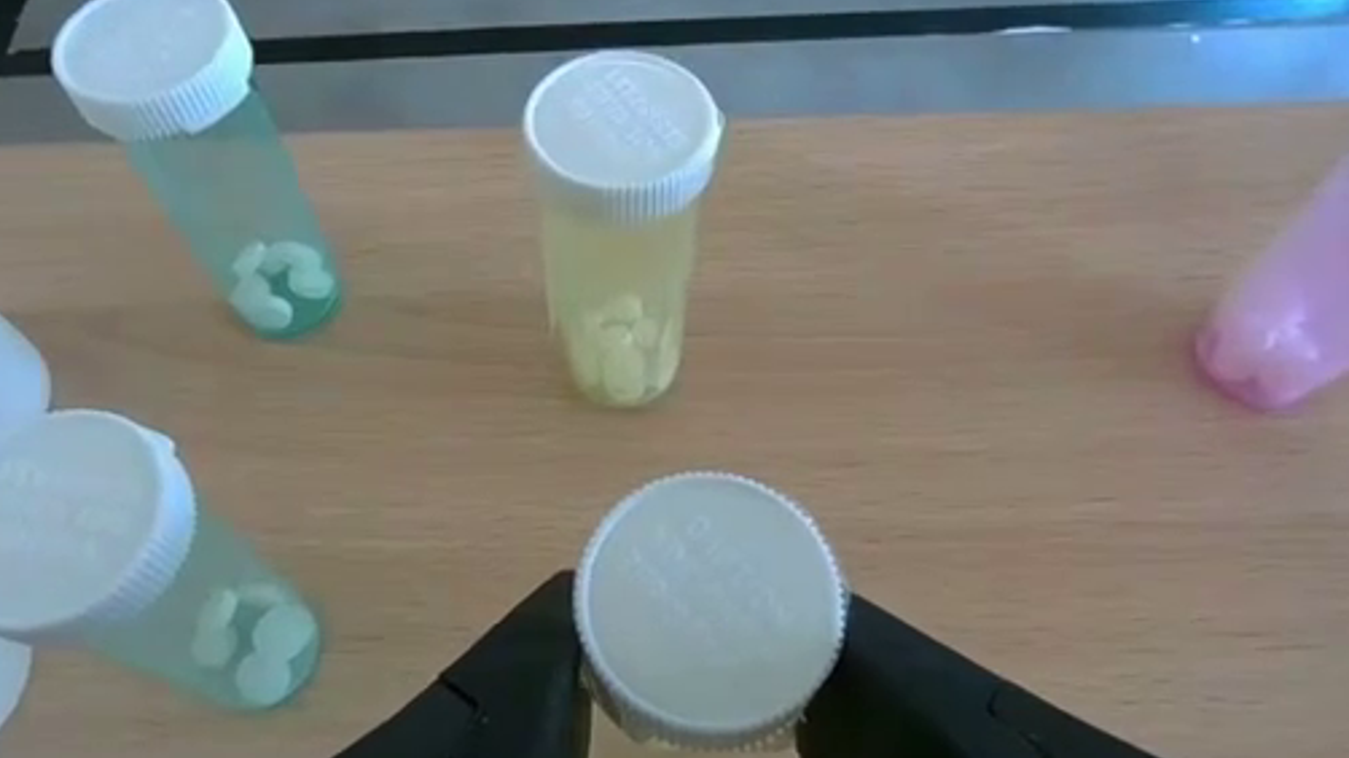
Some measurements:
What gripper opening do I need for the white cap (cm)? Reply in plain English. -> Approximately 3 centimeters.
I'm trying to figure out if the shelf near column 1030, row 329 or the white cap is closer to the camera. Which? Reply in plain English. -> I'd say the white cap.
